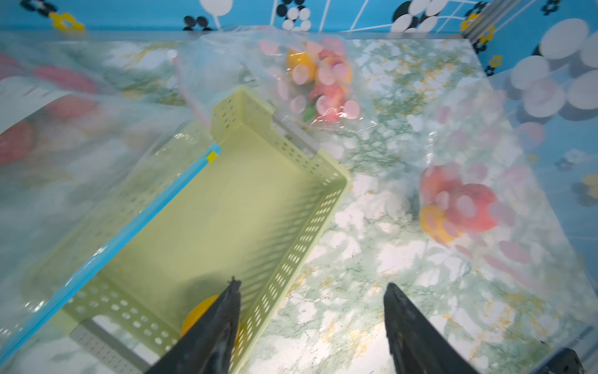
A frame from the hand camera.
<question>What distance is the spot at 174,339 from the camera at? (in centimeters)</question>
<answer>26.2</answer>
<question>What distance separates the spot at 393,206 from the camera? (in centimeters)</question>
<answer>40.7</answer>
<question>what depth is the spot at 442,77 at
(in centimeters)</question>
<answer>55.4</answer>
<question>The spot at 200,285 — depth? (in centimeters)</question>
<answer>29.2</answer>
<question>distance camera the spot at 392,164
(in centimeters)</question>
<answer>43.4</answer>
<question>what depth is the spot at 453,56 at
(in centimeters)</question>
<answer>59.3</answer>
